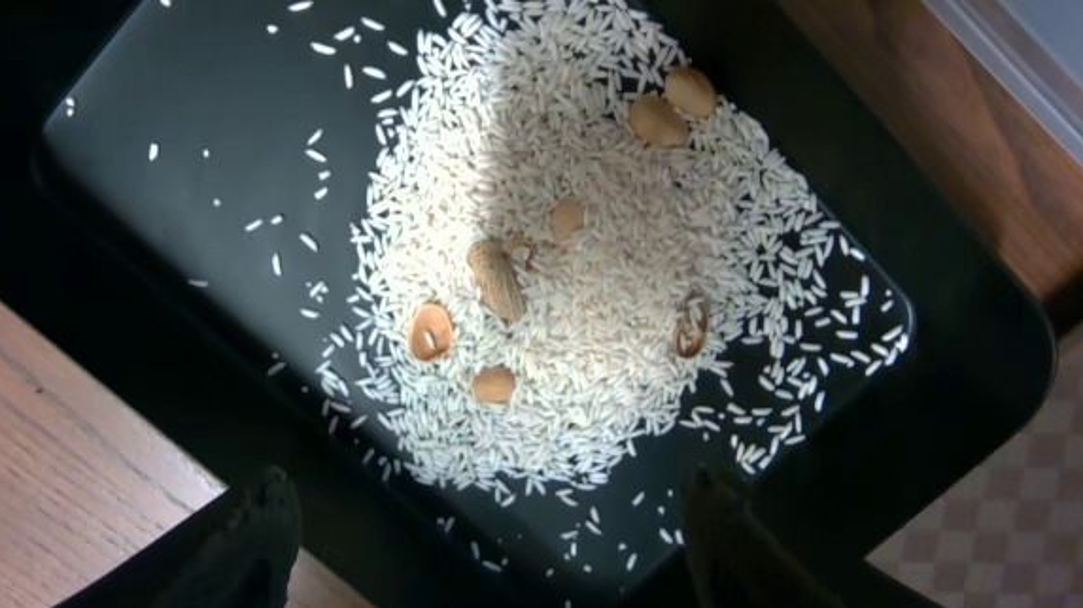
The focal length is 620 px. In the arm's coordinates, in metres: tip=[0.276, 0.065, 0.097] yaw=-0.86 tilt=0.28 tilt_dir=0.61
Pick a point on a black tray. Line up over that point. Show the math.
Black tray: pixel (16, 40)
Where the gripper would land: (472, 328)
Error right in the image ≈ -0.120 m
Error up in the image ≈ 0.082 m
Image right, in the arm's axes = (cos(yaw), sin(yaw)) = (cos(-0.86), sin(-0.86)) = (0.652, -0.758)
Image up, in the arm's axes = (-sin(yaw), cos(yaw)) = (0.758, 0.652)
Move = error right * image right + error up * image up = -0.120 * (0.652, -0.758) + 0.082 * (0.758, 0.652) = (-0.016, 0.144) m
Target = tip + move = (0.276, 0.065) + (-0.016, 0.144) = (0.260, 0.209) m
Distance to move = sqrt((-0.016)^2 + 0.144^2) = 0.145 m
Lined up to begin with (within 0.02 m)? 0.145 >= 0.02, so no
